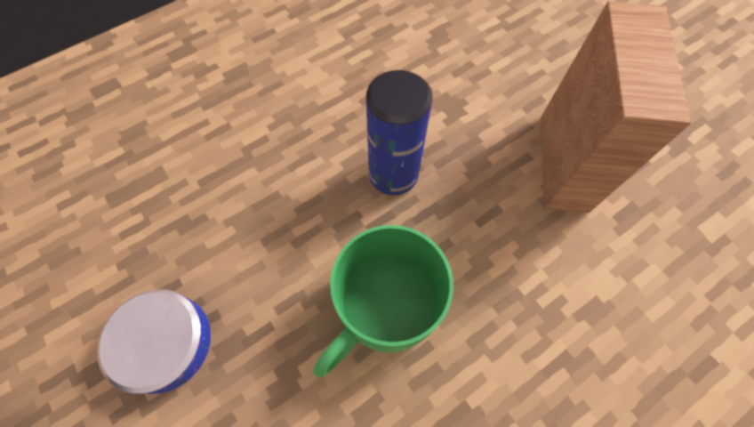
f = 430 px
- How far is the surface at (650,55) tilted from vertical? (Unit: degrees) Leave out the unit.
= 90
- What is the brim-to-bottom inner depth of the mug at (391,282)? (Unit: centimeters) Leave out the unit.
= 7
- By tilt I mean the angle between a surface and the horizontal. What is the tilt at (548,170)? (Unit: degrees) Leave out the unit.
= 90
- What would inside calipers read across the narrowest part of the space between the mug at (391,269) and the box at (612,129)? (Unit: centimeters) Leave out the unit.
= 14
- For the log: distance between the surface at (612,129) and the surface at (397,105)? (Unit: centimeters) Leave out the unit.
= 16
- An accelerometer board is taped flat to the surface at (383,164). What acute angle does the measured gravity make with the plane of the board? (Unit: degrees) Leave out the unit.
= 0
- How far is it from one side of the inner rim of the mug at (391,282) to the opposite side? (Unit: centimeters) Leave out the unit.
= 9
